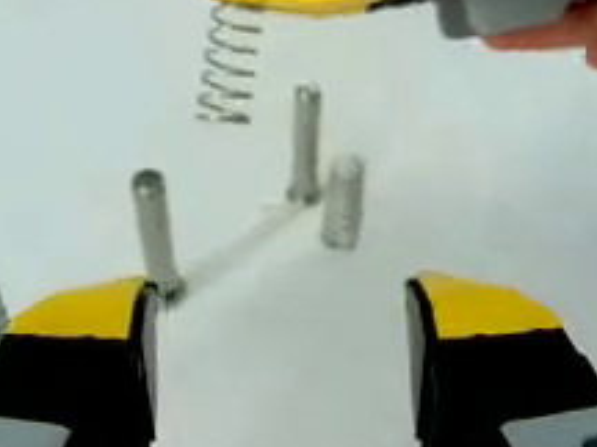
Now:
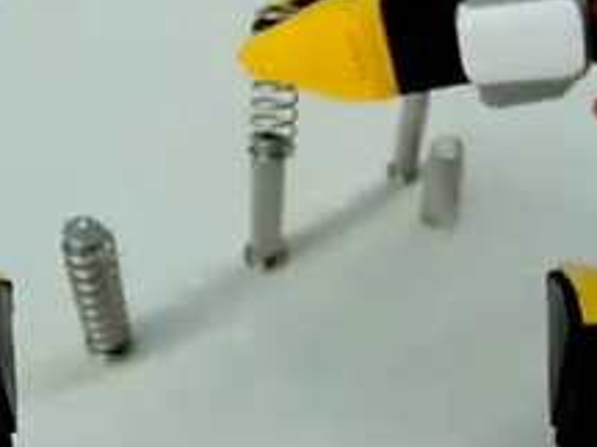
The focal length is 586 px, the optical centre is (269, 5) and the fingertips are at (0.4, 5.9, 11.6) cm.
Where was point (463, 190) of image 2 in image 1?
[365, 208]
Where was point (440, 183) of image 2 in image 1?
[343, 203]
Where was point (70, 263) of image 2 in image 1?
out of view
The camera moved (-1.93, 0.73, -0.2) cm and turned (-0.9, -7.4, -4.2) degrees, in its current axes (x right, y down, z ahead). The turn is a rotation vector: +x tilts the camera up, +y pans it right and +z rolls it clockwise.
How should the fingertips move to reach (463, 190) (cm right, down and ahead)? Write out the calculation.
Same point in image 1: (365, 208)
Lens distortion: too large to triangulate
Estimated depth ≈ 25.3 cm
Right of the camera ≈ 9.0 cm
Down from the camera ≈ 8.6 cm
Offset = (right, down, depth) - fingertips = (9.0, 8.6, 25.3) - (0.4, 5.9, 11.6) = (8.6, 2.7, 13.7) cm
If I closed now, would that point be between the fingertips? no
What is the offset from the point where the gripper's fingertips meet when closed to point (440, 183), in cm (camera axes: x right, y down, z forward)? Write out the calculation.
Same point in image 1: (343, 203)
Lens distortion: too large to triangulate
Estimated depth ≈ 24.4 cm
Right of the camera ≈ 7.6 cm
Down from the camera ≈ 7.9 cm
Offset = (right, down, depth) - fingertips = (7.6, 7.9, 24.4) - (0.4, 5.9, 11.6) = (7.2, 2.0, 12.8) cm
If I closed now, would that point be between the fingertips? no
